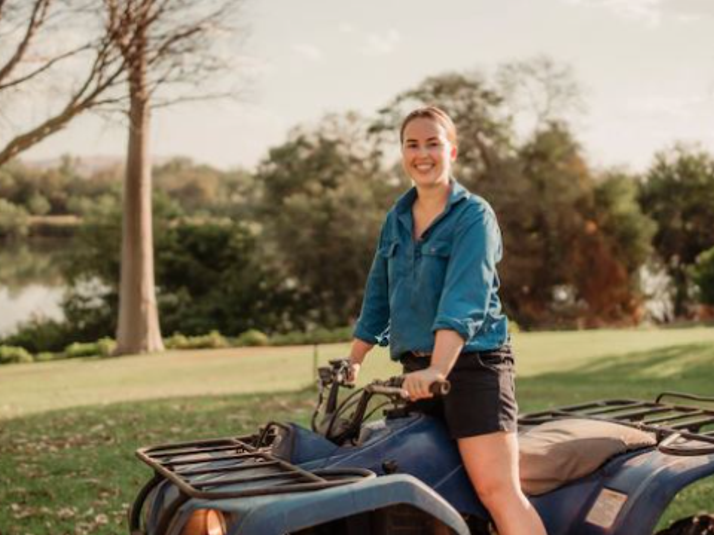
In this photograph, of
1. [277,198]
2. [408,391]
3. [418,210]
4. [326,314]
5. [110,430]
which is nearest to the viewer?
[408,391]

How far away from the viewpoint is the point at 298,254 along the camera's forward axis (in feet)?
126

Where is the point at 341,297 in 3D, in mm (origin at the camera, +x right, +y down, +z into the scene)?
(-626, 1231, 38286)

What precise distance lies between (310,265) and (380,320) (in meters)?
34.5

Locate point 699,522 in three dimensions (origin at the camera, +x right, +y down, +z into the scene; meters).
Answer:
(1.40, 1.04, 3.82)

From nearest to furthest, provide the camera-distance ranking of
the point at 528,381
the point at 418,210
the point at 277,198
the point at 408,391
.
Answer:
the point at 408,391, the point at 418,210, the point at 528,381, the point at 277,198

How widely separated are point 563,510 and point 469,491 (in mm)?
469

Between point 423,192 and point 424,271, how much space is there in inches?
12.8

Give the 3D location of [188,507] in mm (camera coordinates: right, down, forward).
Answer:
(-557, 793, 3127)

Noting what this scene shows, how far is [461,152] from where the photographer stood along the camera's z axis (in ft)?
130

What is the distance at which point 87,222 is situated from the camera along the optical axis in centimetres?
4091

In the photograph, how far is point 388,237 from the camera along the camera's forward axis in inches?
150

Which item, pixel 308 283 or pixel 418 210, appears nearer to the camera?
pixel 418 210

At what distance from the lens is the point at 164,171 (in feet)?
264

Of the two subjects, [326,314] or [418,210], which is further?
[326,314]

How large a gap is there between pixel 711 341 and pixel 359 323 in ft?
57.3

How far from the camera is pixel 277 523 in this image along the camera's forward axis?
113 inches

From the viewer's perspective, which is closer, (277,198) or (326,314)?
(326,314)

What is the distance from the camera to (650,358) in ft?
57.3

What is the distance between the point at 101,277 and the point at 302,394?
28.3 metres

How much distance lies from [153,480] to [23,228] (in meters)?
52.1

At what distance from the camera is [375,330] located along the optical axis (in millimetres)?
4079

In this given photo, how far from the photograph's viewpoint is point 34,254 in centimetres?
4880
